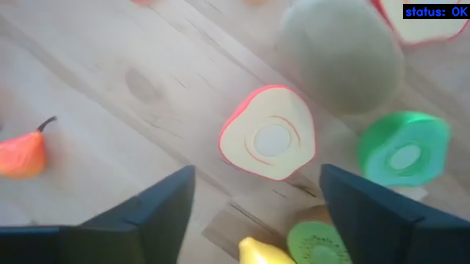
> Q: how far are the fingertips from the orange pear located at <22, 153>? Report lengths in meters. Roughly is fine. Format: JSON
{"result_m": 0.18}
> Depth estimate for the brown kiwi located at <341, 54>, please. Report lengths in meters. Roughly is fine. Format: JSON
{"result_m": 0.11}
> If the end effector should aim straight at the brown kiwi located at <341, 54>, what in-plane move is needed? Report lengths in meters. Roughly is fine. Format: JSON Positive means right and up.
{"right_m": 0.04, "up_m": 0.05}
